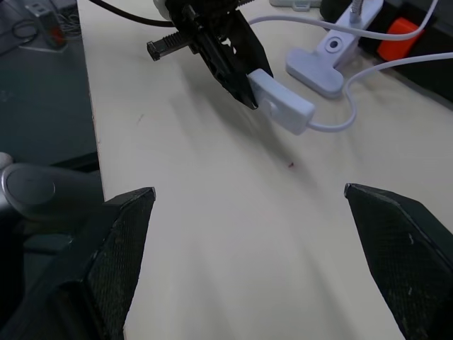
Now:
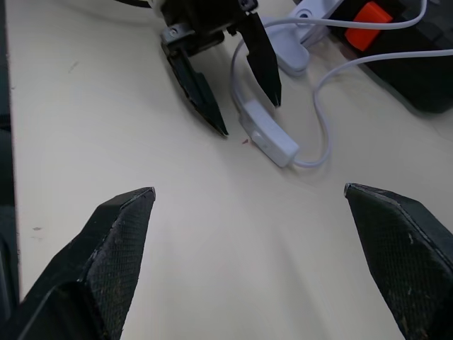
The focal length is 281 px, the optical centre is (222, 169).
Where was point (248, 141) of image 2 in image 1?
[293, 164]
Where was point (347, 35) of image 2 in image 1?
[379, 50]
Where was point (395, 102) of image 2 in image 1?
[440, 107]
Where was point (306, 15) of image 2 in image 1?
[336, 42]
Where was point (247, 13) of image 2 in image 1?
moved
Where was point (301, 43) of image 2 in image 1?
[334, 68]
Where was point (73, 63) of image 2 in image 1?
[140, 115]
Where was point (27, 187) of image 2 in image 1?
hidden
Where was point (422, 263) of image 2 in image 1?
on the gripper
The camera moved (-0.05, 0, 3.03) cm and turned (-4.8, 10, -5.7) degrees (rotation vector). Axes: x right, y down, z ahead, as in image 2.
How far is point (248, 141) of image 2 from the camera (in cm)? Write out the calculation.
In image 1: (293, 164)
Lens distortion: small
With the camera's turn undone = (293, 164) rotated by (4.8, -10, 5.7) degrees = (244, 145)
Disparity in x = 244 - 248 = -4 px, too small to triangulate
Depth by eye ~ 24.1 cm
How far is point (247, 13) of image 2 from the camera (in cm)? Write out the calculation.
In image 1: it moved, so can't triangulate
Depth by eye ~ 21.0 cm
